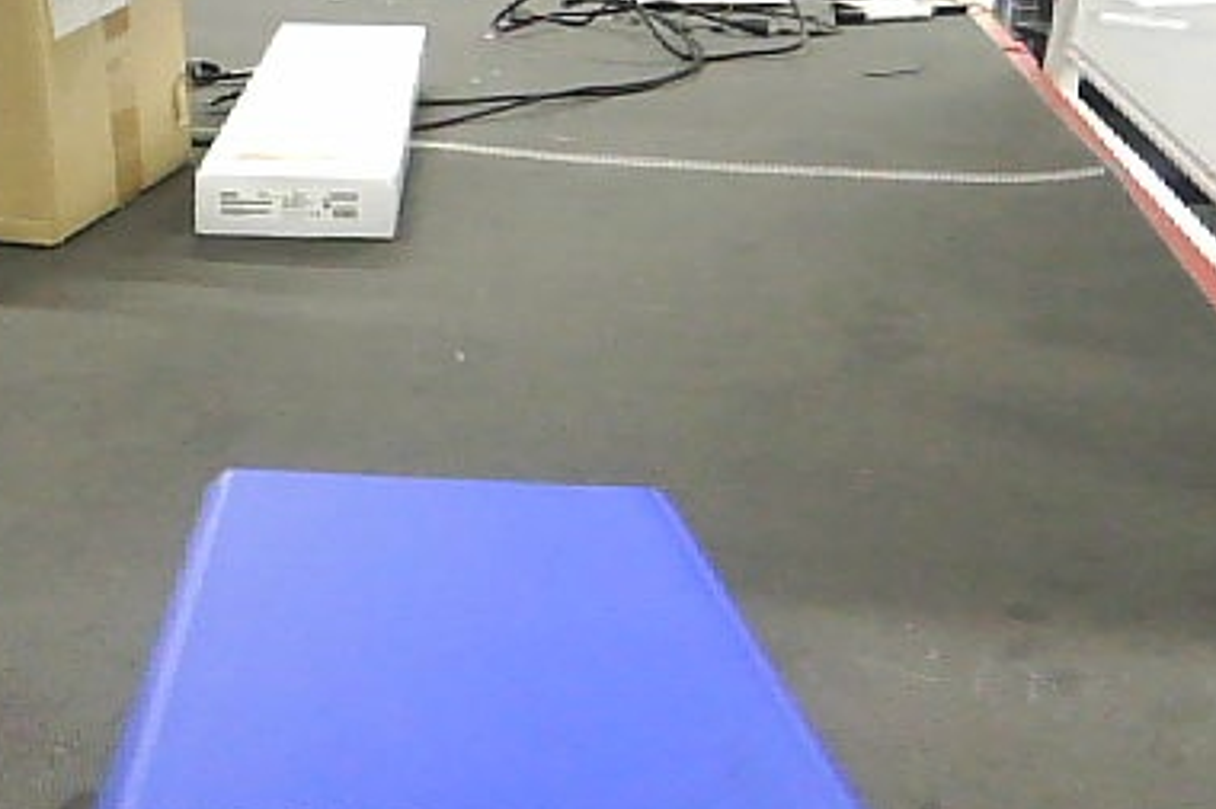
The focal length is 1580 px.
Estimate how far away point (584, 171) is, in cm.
128.4
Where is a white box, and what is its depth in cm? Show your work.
Location: (305, 161)
Endpoints: (223, 128), (409, 133)
Apparent size = √((409 - 223)² + (133 - 128)²) = 186 px
True size ≈ 13.7 cm
Distance from the camera = focal length × true size / apparent size = 1580 × 13.7 / 186 = 116.4 cm
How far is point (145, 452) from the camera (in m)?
0.78
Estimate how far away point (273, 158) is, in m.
1.11
